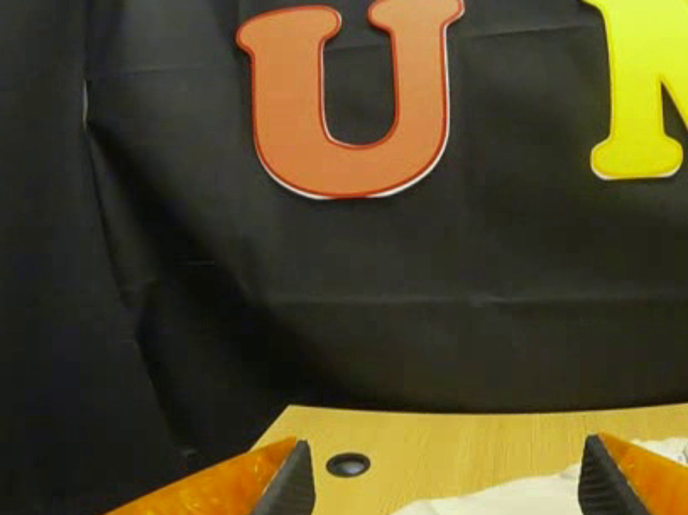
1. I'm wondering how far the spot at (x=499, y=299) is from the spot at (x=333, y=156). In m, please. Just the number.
0.298
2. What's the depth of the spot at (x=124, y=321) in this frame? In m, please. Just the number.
0.849
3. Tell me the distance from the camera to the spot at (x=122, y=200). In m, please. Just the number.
0.802
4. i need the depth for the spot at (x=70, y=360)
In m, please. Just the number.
0.786
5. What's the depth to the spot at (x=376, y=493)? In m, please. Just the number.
0.574
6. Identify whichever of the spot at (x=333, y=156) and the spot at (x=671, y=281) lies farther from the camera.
spot at (x=333, y=156)
